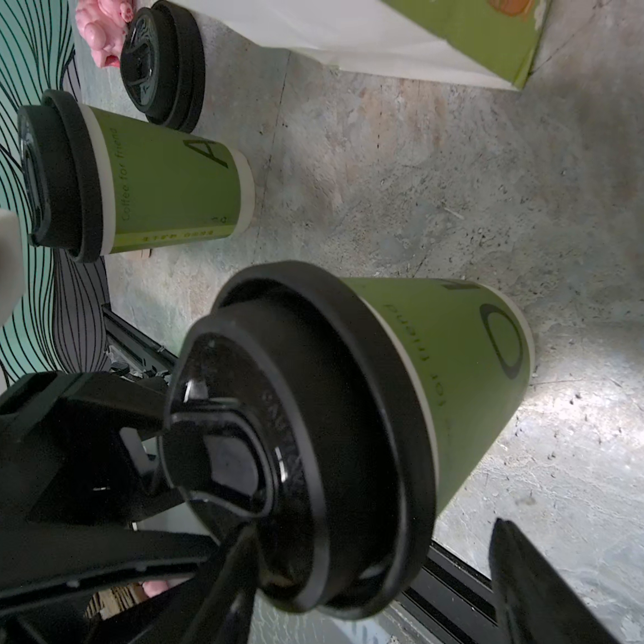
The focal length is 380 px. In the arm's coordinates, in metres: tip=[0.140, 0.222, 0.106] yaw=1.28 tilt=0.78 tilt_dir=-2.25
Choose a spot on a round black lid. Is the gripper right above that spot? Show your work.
Round black lid: at (315, 450)
Where the gripper would land: (369, 542)
Offset right in the image ~ 0.004 m
Offset up in the image ~ 0.032 m
Image right, in the arm's axes = (cos(yaw), sin(yaw)) = (cos(1.28), sin(1.28)) = (0.287, 0.958)
Image up, in the arm's axes = (-sin(yaw), cos(yaw)) = (-0.958, 0.287)
Move = offset right * image right + offset up * image up = 0.004 * (0.287, 0.958) + 0.032 * (-0.958, 0.287) = (-0.030, 0.013) m
Goal = tip + move = (0.140, 0.222) + (-0.030, 0.013) = (0.110, 0.235) m
Distance to move = sqrt((-0.030)**2 + 0.013**2) = 0.033 m
Lined up (within 0.02 m)? 0.033 >= 0.02, so no
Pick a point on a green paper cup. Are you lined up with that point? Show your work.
Green paper cup: at (460, 370)
Where the gripper would land: (369, 542)
Offset right in the image ~ 0.008 m
Offset up in the image ~ 0.038 m
Image right, in the arm's axes = (cos(yaw), sin(yaw)) = (cos(1.28), sin(1.28)) = (0.287, 0.958)
Image up, in the arm's axes = (-sin(yaw), cos(yaw)) = (-0.958, 0.287)
Move = offset right * image right + offset up * image up = 0.008 * (0.287, 0.958) + 0.038 * (-0.958, 0.287) = (-0.034, 0.019) m
Goal = tip + move = (0.140, 0.222) + (-0.034, 0.019) = (0.106, 0.241) m
Distance to move = sqrt((-0.034)**2 + 0.019**2) = 0.039 m
Lined up (within 0.02 m)? 0.039 >= 0.02, so no
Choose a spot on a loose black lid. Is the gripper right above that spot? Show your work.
Loose black lid: at (163, 63)
Where the gripper would land: (369, 542)
Offset right in the image ~ -0.277 m
Offset up in the image ~ 0.197 m
Image right, in the arm's axes = (cos(yaw), sin(yaw)) = (cos(1.28), sin(1.28)) = (0.287, 0.958)
Image up, in the arm's axes = (-sin(yaw), cos(yaw)) = (-0.958, 0.287)
Move = offset right * image right + offset up * image up = -0.277 * (0.287, 0.958) + 0.197 * (-0.958, 0.287) = (-0.268, -0.209) m
Goal = tip + move = (0.140, 0.222) + (-0.268, -0.209) = (-0.128, 0.013) m
Distance to move = sqrt((-0.268)**2 + (-0.209)**2) = 0.340 m
Lined up (within 0.02 m)? 0.340 >= 0.02, so no
